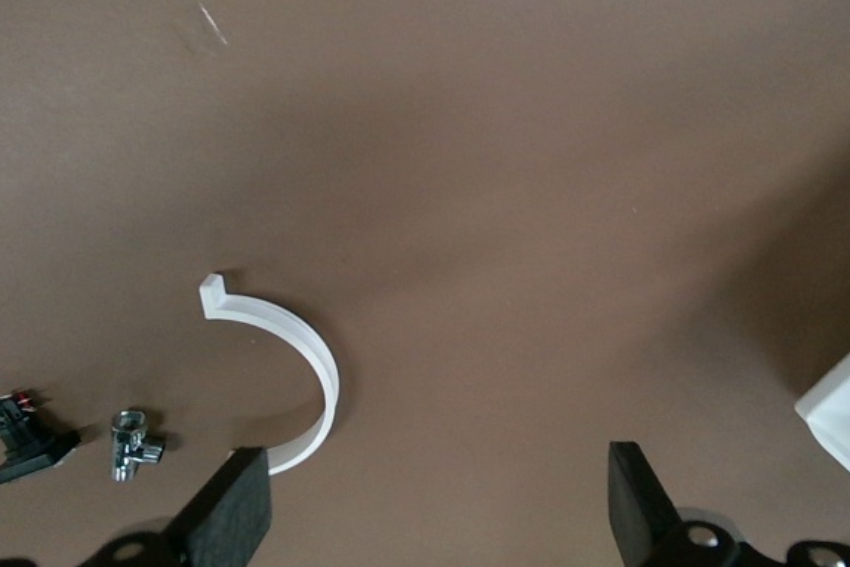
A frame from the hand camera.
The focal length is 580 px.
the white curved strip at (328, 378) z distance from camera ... 0.438 m
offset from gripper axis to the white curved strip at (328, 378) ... Left 0.105 m, then down 0.067 m
